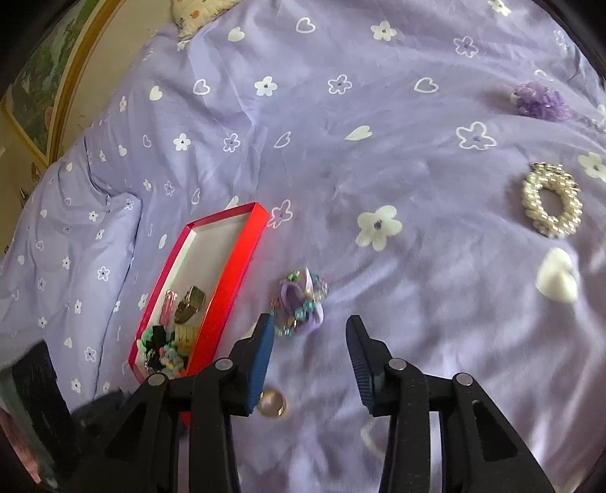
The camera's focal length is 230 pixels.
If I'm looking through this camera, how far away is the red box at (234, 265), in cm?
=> 25.3
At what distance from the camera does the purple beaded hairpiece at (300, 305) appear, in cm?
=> 17.2
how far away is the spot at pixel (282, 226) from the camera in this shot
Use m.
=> 0.268
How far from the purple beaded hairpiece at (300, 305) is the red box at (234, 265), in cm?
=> 11.5
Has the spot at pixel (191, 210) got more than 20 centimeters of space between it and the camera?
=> Yes.
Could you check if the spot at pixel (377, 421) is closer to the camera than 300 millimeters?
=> Yes.
